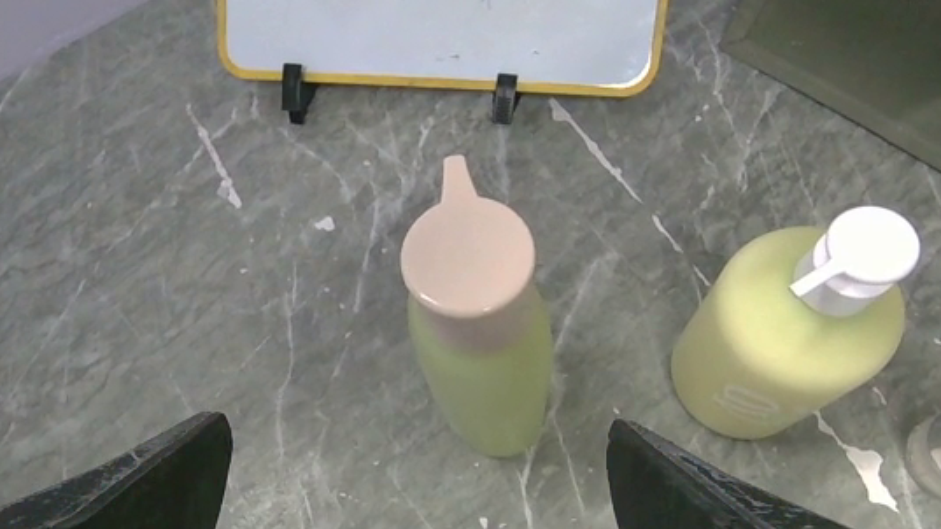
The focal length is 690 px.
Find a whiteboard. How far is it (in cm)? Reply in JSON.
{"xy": [449, 6], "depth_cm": 44.8}
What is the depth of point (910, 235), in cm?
24.1
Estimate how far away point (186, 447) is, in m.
0.124
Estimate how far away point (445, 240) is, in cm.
24.7
